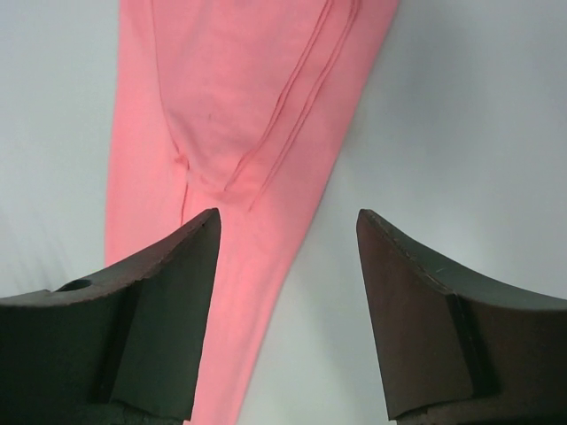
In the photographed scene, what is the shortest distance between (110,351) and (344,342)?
20.8cm

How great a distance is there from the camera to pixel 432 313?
0.233 feet

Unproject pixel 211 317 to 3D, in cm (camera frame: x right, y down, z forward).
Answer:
(-6.9, 9.3, 31.3)

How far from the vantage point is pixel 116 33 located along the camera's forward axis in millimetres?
315

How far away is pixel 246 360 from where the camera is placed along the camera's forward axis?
299 millimetres

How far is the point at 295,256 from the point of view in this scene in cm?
26.1

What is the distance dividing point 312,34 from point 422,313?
19.8 centimetres

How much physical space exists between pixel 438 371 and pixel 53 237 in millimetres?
499

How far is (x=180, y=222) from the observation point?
1.029ft

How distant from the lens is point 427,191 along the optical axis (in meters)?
0.208

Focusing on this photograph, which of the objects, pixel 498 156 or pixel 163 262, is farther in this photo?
pixel 498 156

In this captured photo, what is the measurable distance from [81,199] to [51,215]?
0.248 ft

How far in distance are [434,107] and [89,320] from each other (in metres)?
0.201

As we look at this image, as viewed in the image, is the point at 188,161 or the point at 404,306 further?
the point at 188,161

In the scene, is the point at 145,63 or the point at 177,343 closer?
the point at 177,343

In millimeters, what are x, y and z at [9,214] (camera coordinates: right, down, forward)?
(-402, 0, 495)

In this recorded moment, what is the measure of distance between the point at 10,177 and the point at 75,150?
0.172m

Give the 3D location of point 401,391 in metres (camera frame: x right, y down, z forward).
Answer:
(0.029, 0.046, 0.089)

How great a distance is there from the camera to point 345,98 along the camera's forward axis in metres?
0.216

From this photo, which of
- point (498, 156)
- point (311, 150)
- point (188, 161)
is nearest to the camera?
point (498, 156)

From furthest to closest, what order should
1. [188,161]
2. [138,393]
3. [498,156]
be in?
[188,161]
[498,156]
[138,393]

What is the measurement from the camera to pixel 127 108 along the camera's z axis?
1.052ft

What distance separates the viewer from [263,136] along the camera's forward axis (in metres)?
0.251
